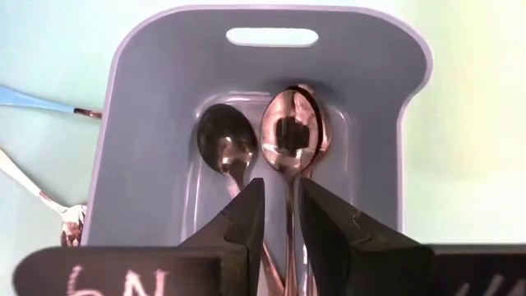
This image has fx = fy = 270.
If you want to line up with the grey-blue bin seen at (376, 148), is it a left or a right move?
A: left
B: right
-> B
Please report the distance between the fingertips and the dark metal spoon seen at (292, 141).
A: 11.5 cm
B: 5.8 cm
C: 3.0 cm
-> B
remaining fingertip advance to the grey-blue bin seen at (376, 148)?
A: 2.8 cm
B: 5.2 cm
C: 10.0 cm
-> B
